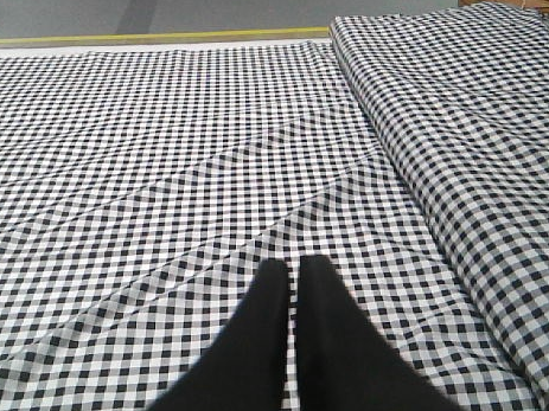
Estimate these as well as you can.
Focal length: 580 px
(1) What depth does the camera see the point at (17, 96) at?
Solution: 124.2 cm
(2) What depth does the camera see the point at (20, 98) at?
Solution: 123.0 cm
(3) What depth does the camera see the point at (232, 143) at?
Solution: 103.8 cm
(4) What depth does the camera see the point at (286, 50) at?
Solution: 140.6 cm
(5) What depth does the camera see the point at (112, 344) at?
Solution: 67.2 cm
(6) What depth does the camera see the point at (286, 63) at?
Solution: 133.9 cm
